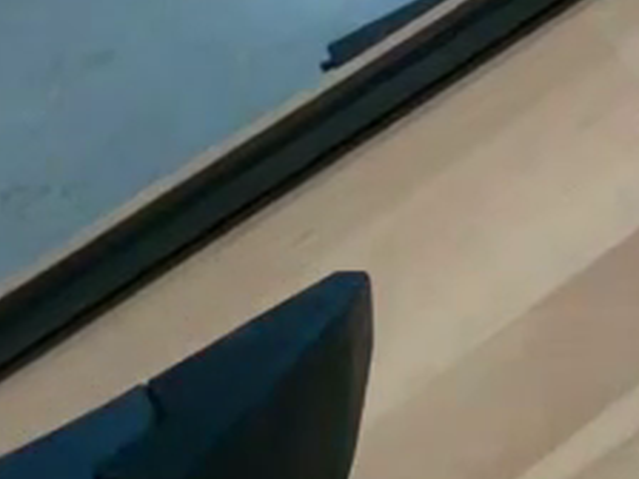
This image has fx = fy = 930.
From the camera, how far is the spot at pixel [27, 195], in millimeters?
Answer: 1439 mm
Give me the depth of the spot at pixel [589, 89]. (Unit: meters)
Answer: 0.376 m
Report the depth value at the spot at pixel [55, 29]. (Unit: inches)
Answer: 60.8 in
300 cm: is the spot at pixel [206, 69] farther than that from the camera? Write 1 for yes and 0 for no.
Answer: 0
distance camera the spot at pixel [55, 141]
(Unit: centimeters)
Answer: 146.5 cm
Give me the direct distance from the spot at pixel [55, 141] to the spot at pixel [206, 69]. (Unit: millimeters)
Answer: 242 mm
